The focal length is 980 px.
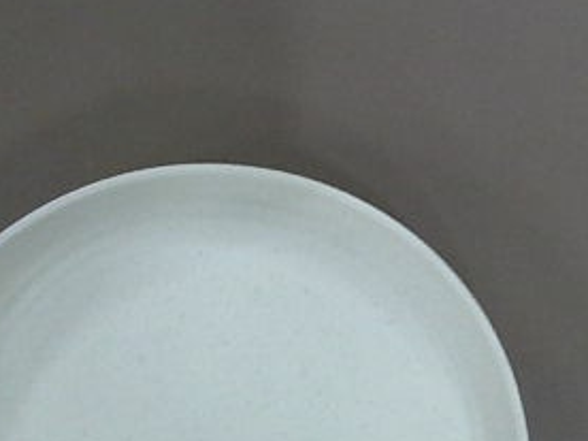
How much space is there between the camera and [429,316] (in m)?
0.323

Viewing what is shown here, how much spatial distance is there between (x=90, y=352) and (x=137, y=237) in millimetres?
41

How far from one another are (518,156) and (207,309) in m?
0.116

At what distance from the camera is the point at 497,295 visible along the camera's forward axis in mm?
336

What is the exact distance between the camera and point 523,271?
1.098 ft

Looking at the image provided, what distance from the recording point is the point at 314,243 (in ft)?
1.069

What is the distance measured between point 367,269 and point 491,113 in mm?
68

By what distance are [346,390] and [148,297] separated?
0.237 feet

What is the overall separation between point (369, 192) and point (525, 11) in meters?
0.082

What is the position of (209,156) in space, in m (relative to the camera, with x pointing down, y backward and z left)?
(-0.022, -0.337, 0.028)

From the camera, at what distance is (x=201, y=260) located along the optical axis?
33.3 centimetres

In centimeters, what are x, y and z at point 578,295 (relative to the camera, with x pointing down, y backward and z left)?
(2.6, -33.4, -9.8)

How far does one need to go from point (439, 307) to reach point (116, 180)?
0.109 m

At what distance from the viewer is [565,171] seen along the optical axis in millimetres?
332

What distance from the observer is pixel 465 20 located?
330 millimetres

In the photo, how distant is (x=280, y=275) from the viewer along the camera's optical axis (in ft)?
1.091

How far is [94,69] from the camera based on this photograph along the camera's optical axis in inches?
13.24

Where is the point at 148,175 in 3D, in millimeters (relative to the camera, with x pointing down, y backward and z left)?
(-14, -310, 44)
